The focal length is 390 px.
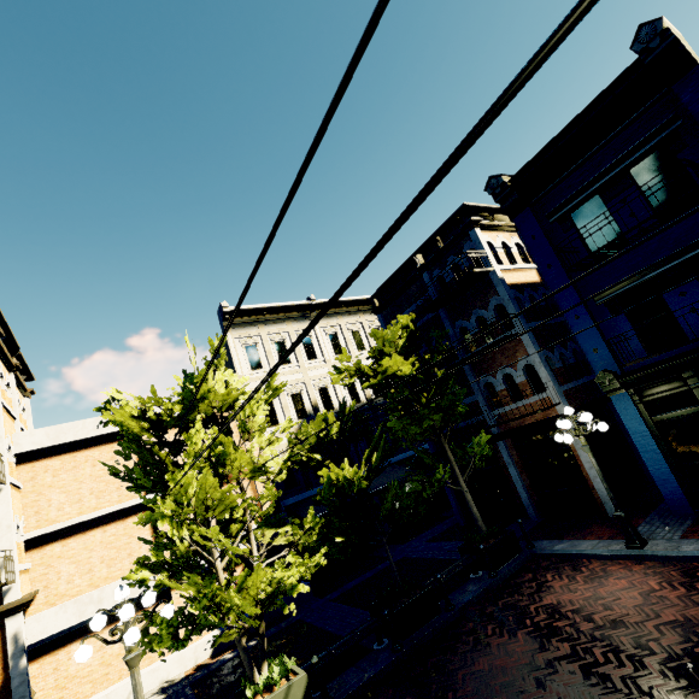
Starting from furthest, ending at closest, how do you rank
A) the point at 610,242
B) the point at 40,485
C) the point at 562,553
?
the point at 40,485 > the point at 562,553 > the point at 610,242

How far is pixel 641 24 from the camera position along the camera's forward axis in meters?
9.07

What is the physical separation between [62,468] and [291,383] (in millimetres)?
9796

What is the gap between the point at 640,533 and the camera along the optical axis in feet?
33.3

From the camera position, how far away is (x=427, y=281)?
677 inches

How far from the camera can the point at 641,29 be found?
9.08 m

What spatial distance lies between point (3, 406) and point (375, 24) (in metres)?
16.3

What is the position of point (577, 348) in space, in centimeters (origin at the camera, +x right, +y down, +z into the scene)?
(902, -2, 1503)

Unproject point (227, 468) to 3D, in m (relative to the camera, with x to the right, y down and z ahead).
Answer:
(-2.79, 2.72, 8.90)

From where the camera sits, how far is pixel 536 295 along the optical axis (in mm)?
15201

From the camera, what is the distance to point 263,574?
26.8ft

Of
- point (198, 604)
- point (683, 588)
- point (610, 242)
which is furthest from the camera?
point (610, 242)

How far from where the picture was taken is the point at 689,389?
9985 mm

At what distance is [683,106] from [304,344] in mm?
17316

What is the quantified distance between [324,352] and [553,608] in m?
15.6

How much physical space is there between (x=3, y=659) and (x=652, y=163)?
2089 cm

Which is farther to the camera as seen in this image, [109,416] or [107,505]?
[107,505]

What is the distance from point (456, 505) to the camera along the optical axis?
17710mm

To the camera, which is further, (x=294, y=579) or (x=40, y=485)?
(x=40, y=485)

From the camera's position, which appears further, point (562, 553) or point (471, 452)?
point (471, 452)

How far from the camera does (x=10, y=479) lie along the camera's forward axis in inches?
460

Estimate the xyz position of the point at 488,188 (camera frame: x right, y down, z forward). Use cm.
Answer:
(477, -550, 1307)

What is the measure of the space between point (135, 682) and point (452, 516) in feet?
53.9
